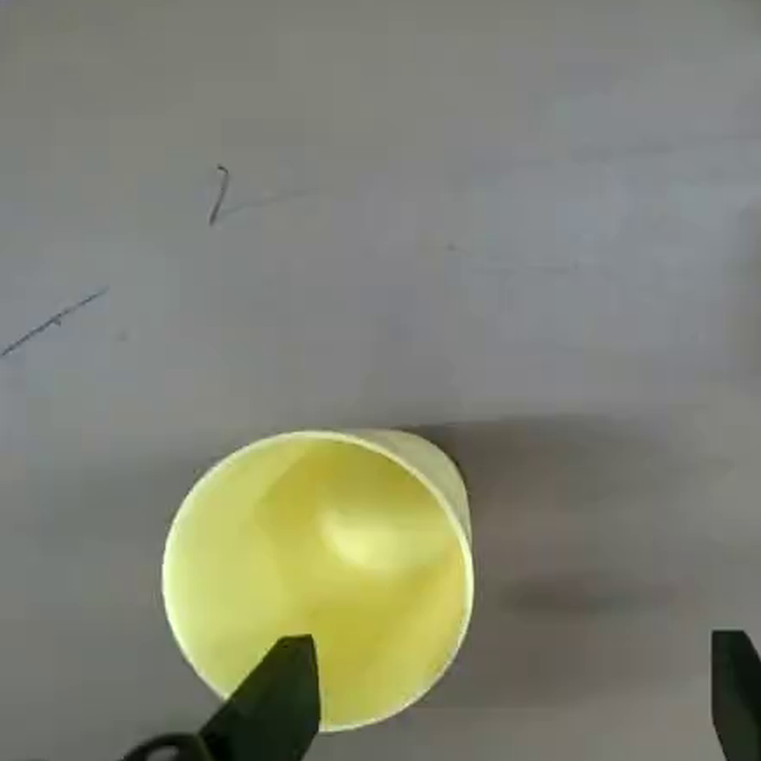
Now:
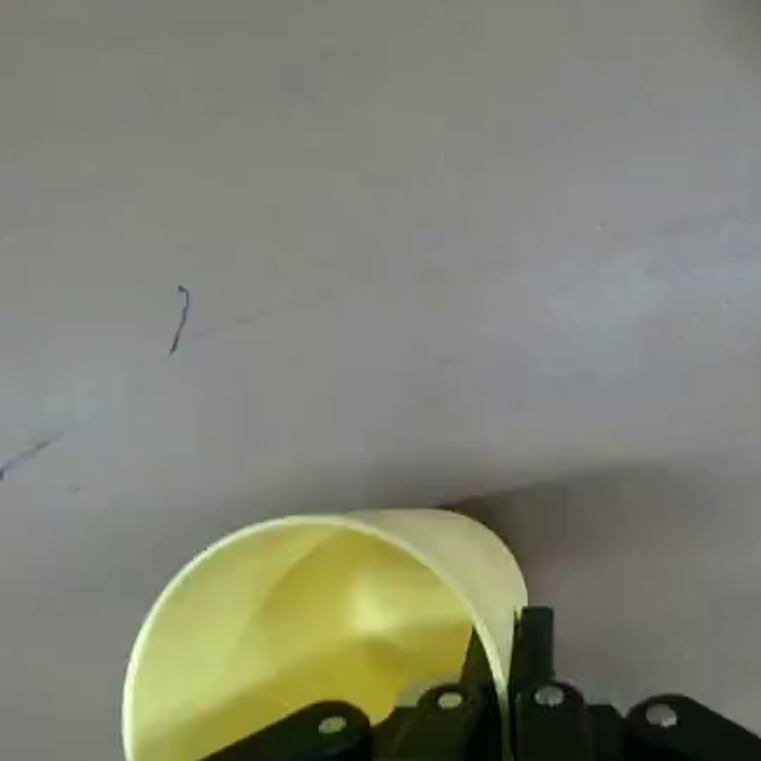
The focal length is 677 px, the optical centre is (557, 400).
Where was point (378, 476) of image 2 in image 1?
[386, 343]
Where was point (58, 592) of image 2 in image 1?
[104, 426]
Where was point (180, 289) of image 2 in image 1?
[219, 168]
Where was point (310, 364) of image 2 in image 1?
[332, 242]
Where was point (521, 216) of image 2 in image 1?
[523, 125]
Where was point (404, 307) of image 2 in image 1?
[417, 198]
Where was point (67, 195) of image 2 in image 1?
[117, 74]
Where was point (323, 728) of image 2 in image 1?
on the gripper
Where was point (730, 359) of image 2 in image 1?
[693, 264]
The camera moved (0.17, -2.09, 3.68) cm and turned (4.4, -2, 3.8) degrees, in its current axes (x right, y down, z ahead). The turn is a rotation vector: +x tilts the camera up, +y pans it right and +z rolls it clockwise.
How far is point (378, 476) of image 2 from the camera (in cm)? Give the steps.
Same point in image 1: (386, 343)
Lens distortion: small
Corrected for the turn = (386, 343) rotated by (-4.4, 2, -3.8) degrees = (410, 406)
Disparity in y = 406 - 476 = -70 px
Pixels from centre = 406 - 400 = 6 px
Depth = (focal length * move down - pixels from centre * move ahead) / disparity = (677 * (-2.09) - 6 * 3.68) / (-70) = (-1414.93 - 22.08) / (-70) = -1437.01 / (-70) = 20.5 cm
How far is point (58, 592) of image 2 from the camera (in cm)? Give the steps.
Same point in image 1: (104, 426)
Lens distortion: small
Corrected for the turn = (104, 426) rotated by (-4.4, 2, -3.8) degrees = (139, 506)
Disparity in y = 506 - 592 = -86 px
Pixels from centre = 506 - 400 = 106 px
Depth = (focal length * move down - pixels from centre * move ahead) / disparity = (677 * (-2.09) - 106 * 3.68) / (-86) = (-1414.93 - 390.08) / (-86) = -1805.01 / (-86) = 21.0 cm
